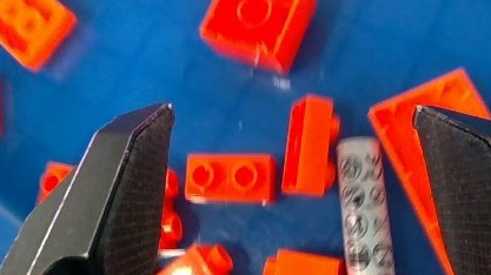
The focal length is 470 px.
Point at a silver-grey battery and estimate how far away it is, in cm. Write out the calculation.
Position in the image: (367, 245)
Edge pixels: (341, 222), (388, 217)
Span in pixels = sqrt((388 - 341)^2 + (222 - 217)^2) = 47 px
Real span ≈ 1.4 cm
Distance from the camera = focal length * real span / span in pixels = 470 * 1.4 / 47 = 14.0 cm
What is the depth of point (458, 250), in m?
0.084
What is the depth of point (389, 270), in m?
0.135
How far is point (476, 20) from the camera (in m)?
0.159
